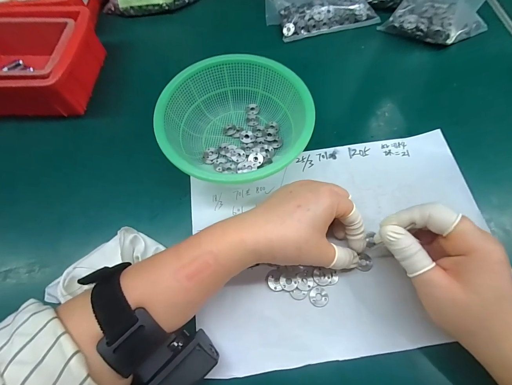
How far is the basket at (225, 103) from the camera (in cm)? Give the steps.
Opposite edges: (153, 117), (315, 117)
Physical span ≈ 18.0 cm
Span in the image = 315 - 153 = 162 px
Focal length ≈ 250 px
Depth = focal length * physical span / span in the image = 250 * 18.0 / 162 = 27.8 cm
